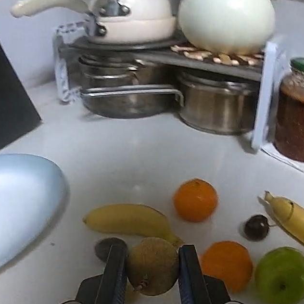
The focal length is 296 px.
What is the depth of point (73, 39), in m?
0.522
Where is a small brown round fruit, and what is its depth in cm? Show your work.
Pixel: (152, 267)
Opposite edges: (152, 296), (154, 237)
Span in pixels = √((154 − 152)² + (296 − 237)²) = 59 px
Actual span ≈ 2.4 cm
Distance from the camera = focal length × actual span ÷ span in pixels = 296 × 2.4 ÷ 59 = 12.0 cm
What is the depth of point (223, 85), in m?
0.422
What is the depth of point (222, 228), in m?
0.310
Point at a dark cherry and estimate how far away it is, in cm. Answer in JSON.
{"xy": [255, 227], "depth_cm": 28.3}
